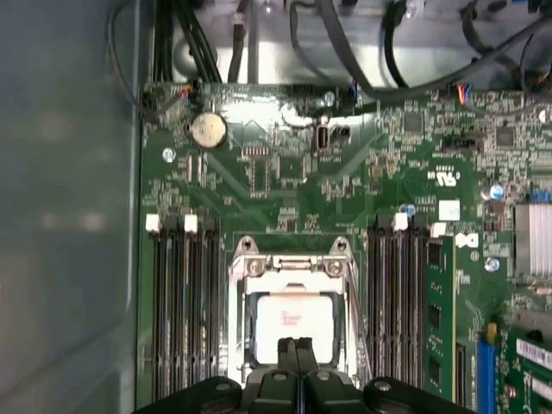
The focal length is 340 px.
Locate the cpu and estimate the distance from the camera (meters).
x=293, y=318, 0.192 m
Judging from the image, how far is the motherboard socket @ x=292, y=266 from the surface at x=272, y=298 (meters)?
Just about 0.021 m.
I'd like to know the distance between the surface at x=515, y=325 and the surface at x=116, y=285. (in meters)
Around 0.213 m.
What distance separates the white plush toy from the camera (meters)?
There isn't a white plush toy in this view.
